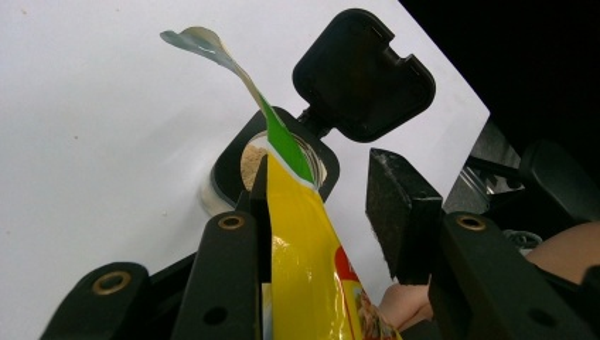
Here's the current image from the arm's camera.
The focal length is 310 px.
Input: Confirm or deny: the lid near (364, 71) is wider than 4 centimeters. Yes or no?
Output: Yes
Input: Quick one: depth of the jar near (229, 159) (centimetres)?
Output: The camera's distance to the jar near (229, 159) comes out to 19.2 centimeters.
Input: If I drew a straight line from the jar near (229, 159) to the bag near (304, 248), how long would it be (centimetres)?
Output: As the crow flies, the jar near (229, 159) to the bag near (304, 248) is 12.4 centimeters.
